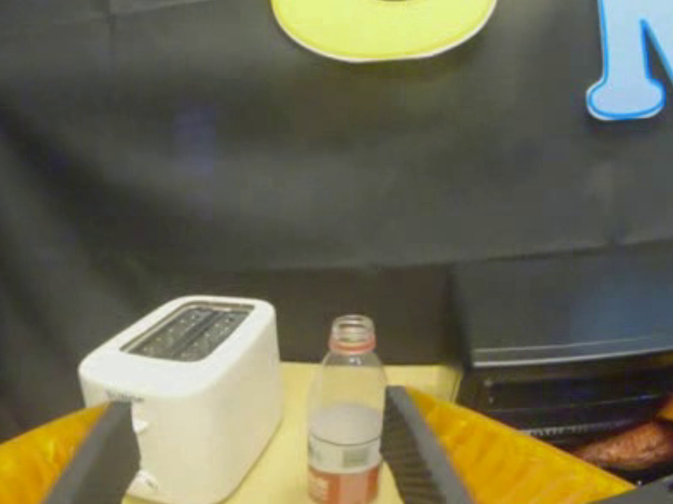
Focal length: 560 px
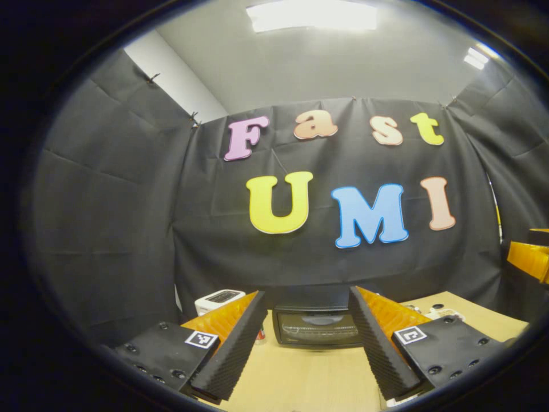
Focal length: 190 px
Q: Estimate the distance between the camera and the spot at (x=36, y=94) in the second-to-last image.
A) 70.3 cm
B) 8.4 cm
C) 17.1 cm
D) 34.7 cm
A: A) 70.3 cm
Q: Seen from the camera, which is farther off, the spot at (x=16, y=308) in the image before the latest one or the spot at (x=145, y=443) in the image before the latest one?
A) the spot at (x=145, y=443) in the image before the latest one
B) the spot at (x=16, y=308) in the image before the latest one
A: B) the spot at (x=16, y=308) in the image before the latest one
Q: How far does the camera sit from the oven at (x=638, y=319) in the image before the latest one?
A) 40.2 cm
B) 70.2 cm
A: A) 40.2 cm
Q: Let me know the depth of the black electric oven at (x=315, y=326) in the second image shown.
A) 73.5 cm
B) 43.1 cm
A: B) 43.1 cm
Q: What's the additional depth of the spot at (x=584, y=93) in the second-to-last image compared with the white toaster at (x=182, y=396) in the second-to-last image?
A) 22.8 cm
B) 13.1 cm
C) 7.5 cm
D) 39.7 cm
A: A) 22.8 cm
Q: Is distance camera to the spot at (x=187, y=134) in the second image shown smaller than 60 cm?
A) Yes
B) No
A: B) No
